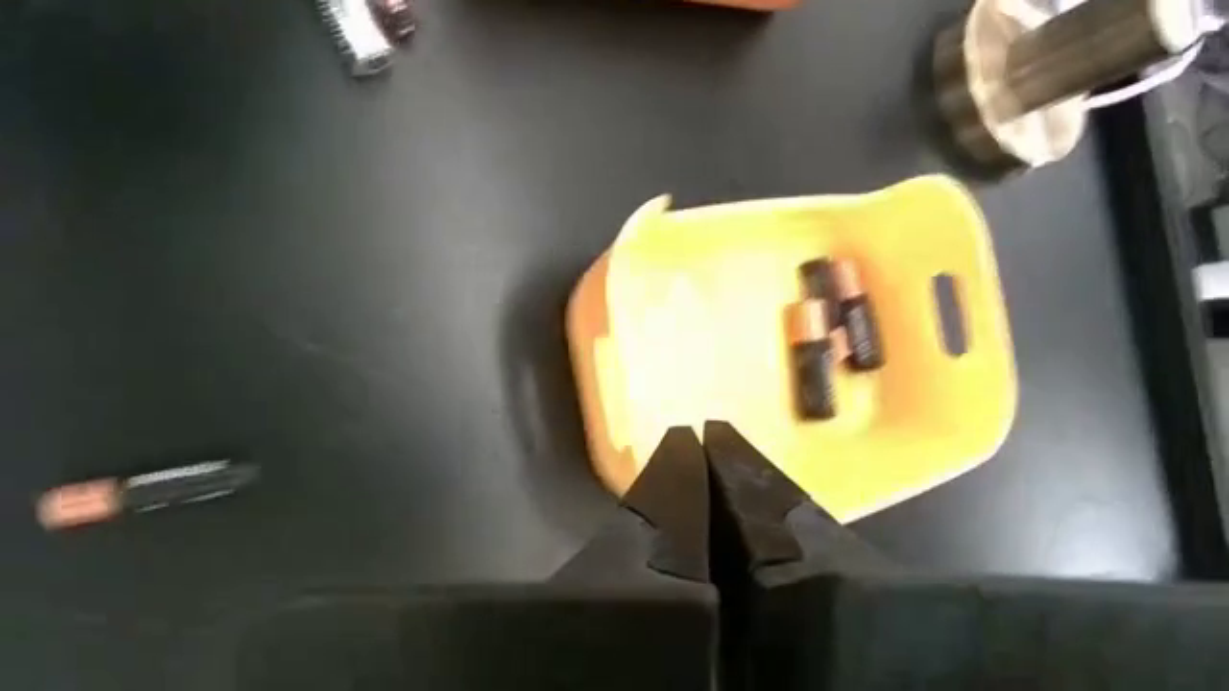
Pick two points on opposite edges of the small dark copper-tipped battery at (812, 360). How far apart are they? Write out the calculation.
Real size ≈ 4.6 cm
Edges: (805, 300), (819, 416)
Size in pixels = √((819 - 805)² + (416 - 300)²) = 117 px
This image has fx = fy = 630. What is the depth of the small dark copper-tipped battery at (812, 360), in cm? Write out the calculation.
Distance from the camera = focal length · real size / size in pixels = 630 · 4.6 / 117 = 24.8 cm
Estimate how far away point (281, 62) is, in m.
0.177
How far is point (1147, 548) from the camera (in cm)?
35.7
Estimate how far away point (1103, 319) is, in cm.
34.8
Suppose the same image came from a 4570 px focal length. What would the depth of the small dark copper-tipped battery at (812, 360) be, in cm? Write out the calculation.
Distance from the camera = focal length · real size / size in pixels = 4570 · 4.6 / 117 = 179.7 cm
